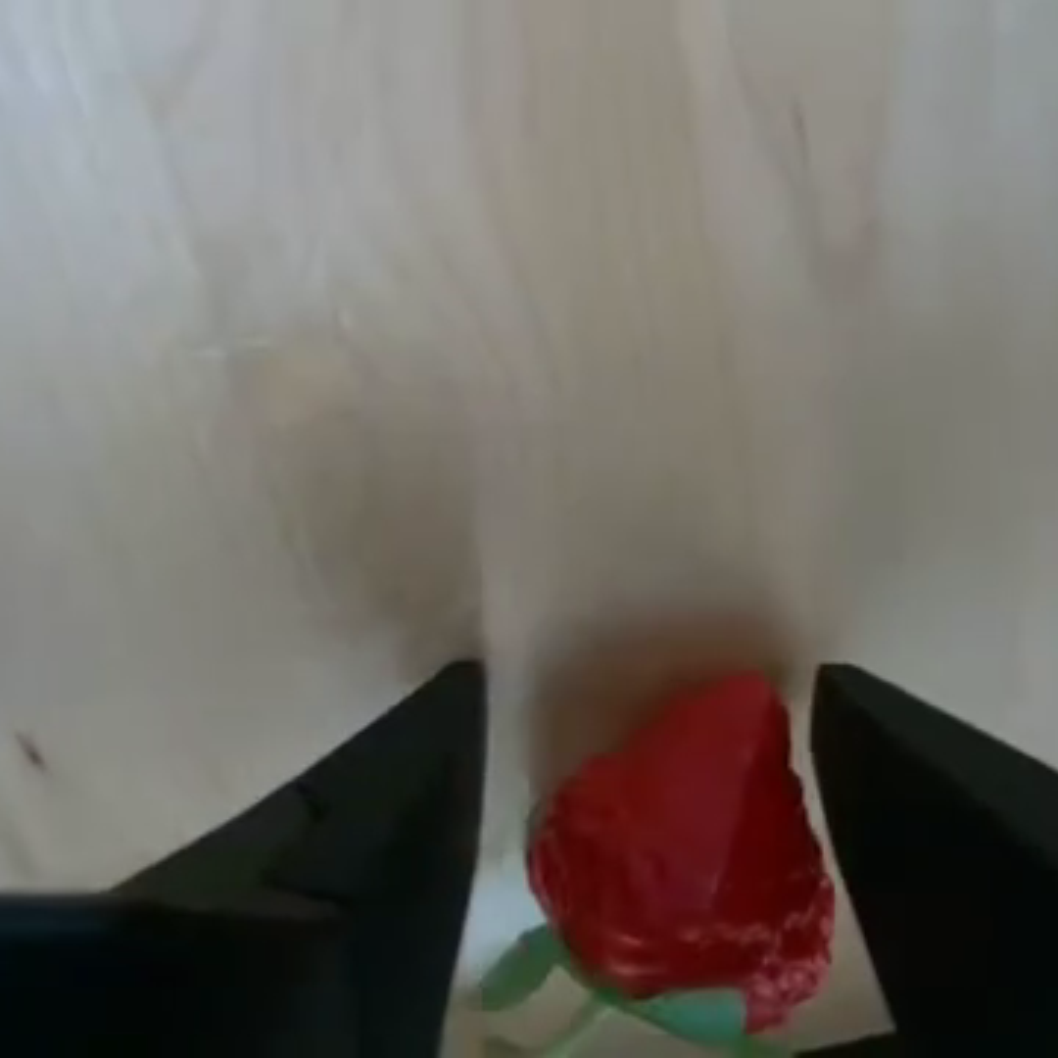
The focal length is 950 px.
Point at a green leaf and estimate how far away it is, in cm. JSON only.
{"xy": [700, 1015], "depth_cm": 9.5}
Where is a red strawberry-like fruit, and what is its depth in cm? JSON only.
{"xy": [683, 886], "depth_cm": 9.1}
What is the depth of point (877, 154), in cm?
8.5
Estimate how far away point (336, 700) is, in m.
0.103
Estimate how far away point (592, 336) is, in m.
0.090
